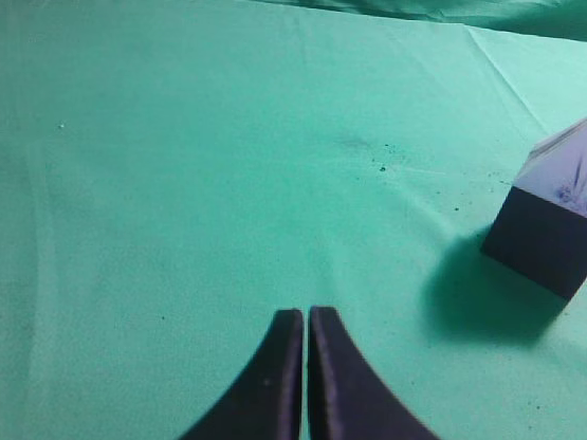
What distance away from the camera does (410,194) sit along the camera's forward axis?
0.399 m

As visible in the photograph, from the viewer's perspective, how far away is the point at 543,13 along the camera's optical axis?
2.323 feet

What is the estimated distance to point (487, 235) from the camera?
35.4cm

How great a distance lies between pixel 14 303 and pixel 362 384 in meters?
0.258

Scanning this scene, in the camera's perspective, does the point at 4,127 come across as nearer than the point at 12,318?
No

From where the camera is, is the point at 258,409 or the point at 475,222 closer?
the point at 258,409

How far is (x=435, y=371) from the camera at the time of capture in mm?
282

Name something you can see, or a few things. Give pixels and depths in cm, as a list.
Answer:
- cube (548, 240): 32.1 cm
- pyramid (585, 165): 30.9 cm

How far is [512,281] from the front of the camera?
13.35 inches

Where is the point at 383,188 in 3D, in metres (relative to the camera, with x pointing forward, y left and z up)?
(0.400, -0.069, 0.024)

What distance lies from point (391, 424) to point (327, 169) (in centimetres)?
34.4

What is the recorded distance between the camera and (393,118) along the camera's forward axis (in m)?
0.482

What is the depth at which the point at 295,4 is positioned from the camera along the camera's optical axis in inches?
26.58

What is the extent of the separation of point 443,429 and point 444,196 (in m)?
0.193

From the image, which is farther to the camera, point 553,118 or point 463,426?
point 553,118

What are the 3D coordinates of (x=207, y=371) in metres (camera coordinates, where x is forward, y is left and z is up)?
(0.266, 0.043, -0.077)

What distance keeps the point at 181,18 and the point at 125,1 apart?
0.235 feet

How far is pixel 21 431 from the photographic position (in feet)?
0.772
